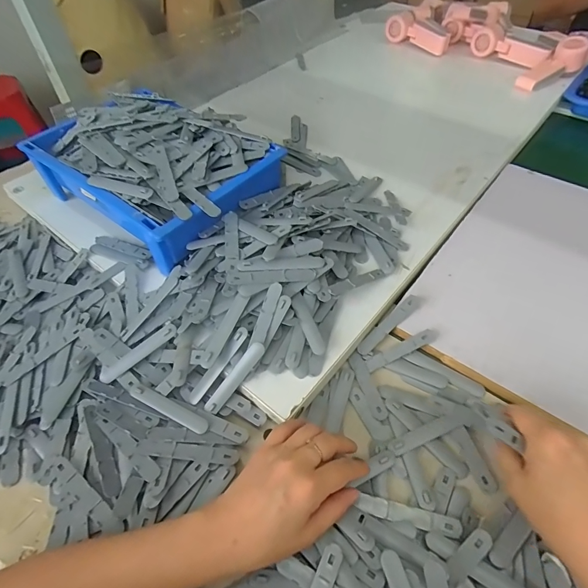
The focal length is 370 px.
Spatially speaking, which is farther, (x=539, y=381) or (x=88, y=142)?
(x=88, y=142)

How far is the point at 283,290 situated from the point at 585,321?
0.336 meters

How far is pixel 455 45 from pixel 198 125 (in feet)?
2.393

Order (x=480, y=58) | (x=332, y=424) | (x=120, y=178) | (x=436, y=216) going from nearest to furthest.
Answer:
(x=332, y=424)
(x=120, y=178)
(x=436, y=216)
(x=480, y=58)

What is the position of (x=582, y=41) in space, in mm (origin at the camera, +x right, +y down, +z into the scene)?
(565, -495, 734)

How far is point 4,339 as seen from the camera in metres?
0.437

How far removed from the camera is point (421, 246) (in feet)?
1.620

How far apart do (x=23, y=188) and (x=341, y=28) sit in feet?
2.658

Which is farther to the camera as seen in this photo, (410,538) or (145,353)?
(145,353)

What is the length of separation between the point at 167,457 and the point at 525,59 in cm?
101.3

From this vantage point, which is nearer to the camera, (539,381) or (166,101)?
(539,381)

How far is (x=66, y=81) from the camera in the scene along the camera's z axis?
1.878 ft

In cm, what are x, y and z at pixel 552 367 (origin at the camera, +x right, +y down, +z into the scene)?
(27.0, 7.7, 39.2)

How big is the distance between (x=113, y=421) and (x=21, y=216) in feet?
1.303

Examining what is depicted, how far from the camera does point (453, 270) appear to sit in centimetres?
48.0

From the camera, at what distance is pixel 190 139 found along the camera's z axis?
462mm

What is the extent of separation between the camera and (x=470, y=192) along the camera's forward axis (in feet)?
1.810

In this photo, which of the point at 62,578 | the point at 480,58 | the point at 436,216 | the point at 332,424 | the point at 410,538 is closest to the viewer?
the point at 62,578

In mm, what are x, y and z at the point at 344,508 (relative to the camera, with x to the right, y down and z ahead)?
(42, 176, 307)

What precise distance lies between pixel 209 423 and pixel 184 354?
7.6 centimetres

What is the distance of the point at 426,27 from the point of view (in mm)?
854

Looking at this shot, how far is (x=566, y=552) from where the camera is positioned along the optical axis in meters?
0.237

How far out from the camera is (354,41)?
901mm
